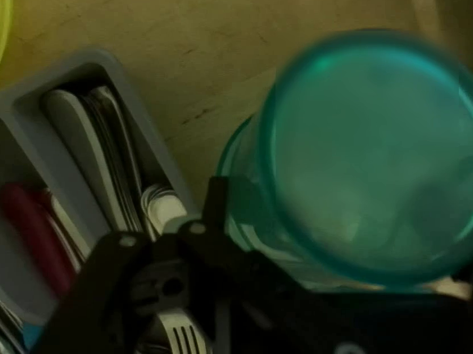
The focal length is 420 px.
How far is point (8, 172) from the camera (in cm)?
24.6
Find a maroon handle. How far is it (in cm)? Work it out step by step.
Position in the image: (25, 213)
Edge pixels: (25, 245), (52, 228)
Span in the image = √((52 - 25)² + (245 - 228)²) = 32 px
True span ≈ 2.0 cm
Depth = focal length · true span / span in the image = 420 · 2.0 / 32 = 26.2 cm
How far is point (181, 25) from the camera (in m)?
0.231
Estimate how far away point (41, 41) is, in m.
0.231
